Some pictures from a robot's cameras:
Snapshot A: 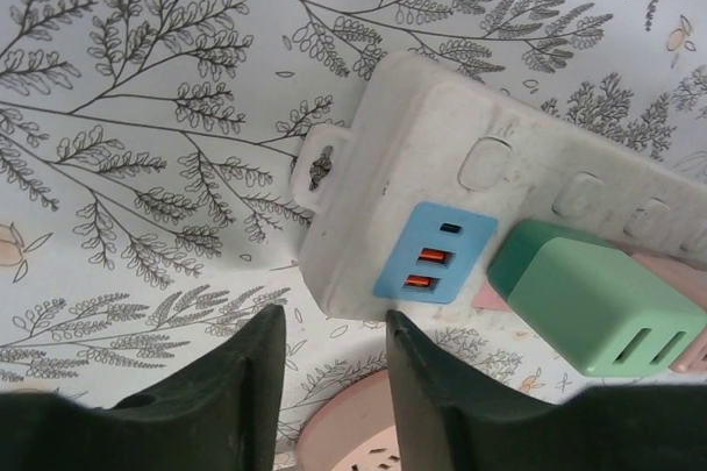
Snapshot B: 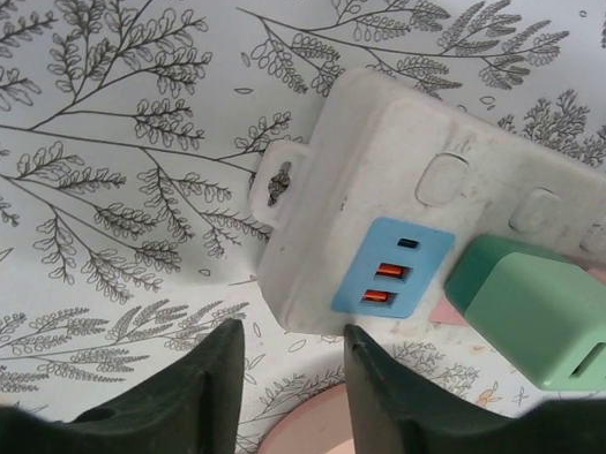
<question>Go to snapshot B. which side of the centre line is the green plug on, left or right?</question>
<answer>right</answer>
